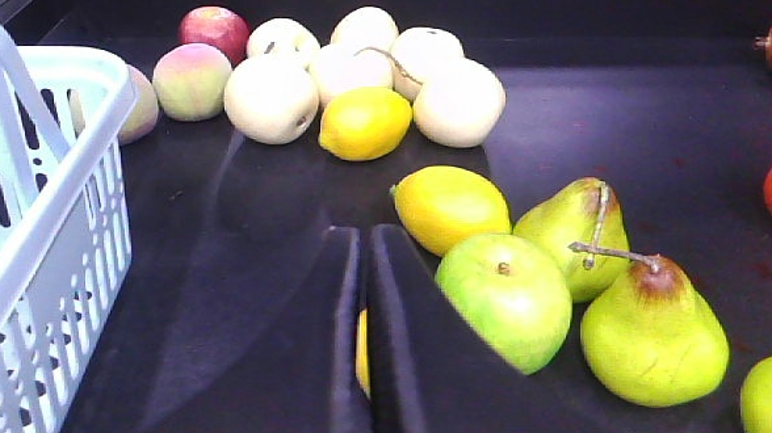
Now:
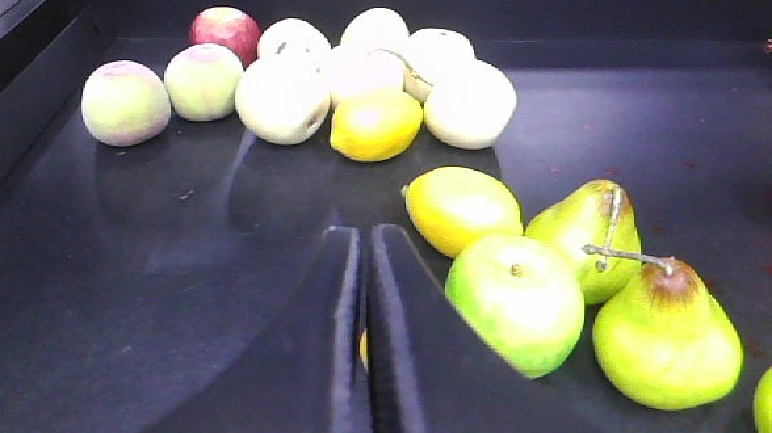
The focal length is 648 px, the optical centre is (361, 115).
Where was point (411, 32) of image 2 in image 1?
[400, 31]
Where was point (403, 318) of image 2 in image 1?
on the gripper
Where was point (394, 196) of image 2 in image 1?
[383, 195]
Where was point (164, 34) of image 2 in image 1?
[153, 34]
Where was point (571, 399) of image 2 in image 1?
[559, 397]
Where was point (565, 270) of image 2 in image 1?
[552, 269]
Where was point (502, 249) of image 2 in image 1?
[489, 248]
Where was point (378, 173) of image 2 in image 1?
[368, 172]
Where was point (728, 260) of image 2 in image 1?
[715, 257]
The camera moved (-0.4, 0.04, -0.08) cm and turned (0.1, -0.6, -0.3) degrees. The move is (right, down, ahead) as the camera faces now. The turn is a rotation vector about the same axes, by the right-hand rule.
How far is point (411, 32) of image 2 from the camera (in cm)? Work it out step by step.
Same point in image 1: (400, 31)
Lens distortion: small
Corrected for the turn = (400, 31) rotated by (-0.1, 0.6, 0.3) degrees = (407, 32)
Disparity in x = 407 − 411 = -4 px, too small to triangulate
Depth by eye ≈ 81.9 cm
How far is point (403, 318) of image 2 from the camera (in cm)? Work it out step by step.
Same point in image 1: it moves with the camera, so can't triangulate
Depth by eye ≈ 8.5 cm
